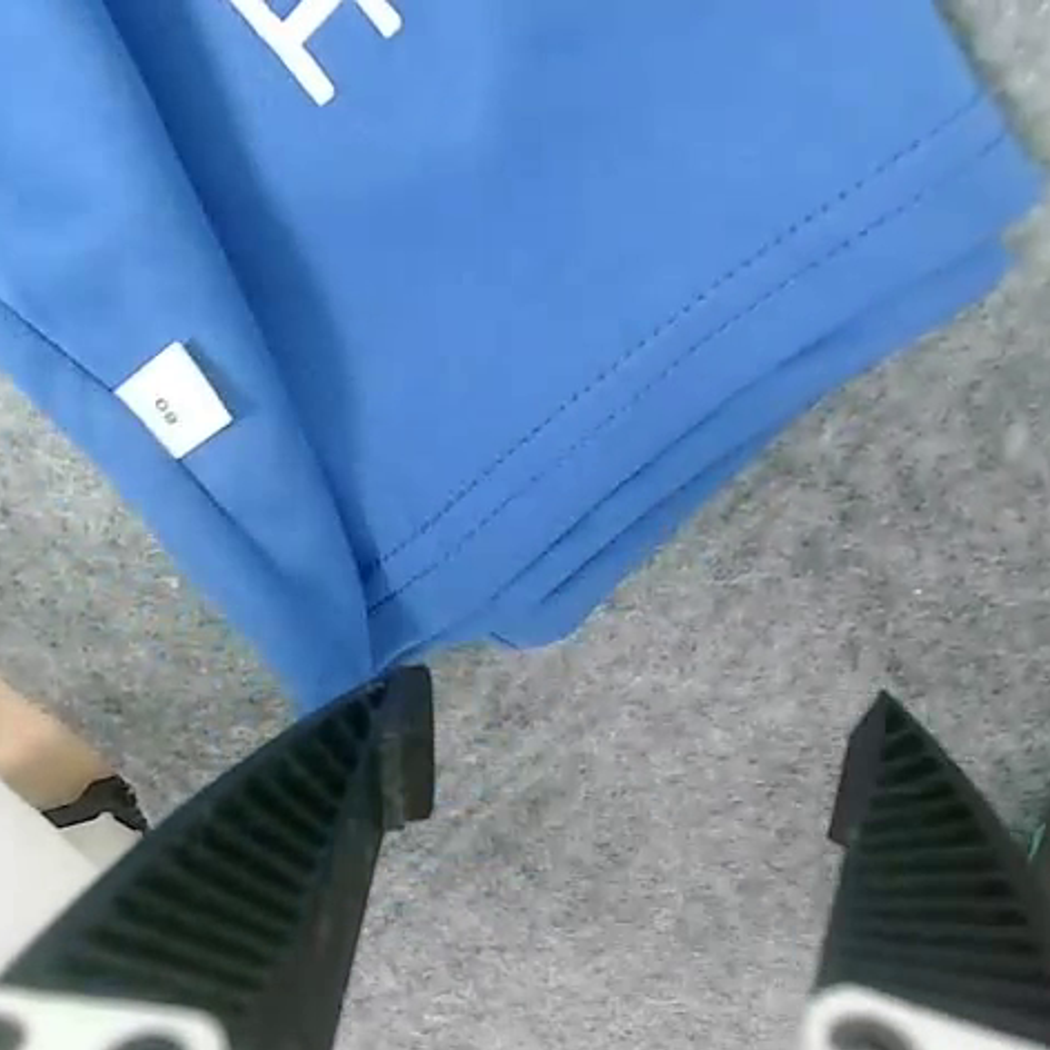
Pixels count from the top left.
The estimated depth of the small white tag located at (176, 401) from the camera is 0.18m.
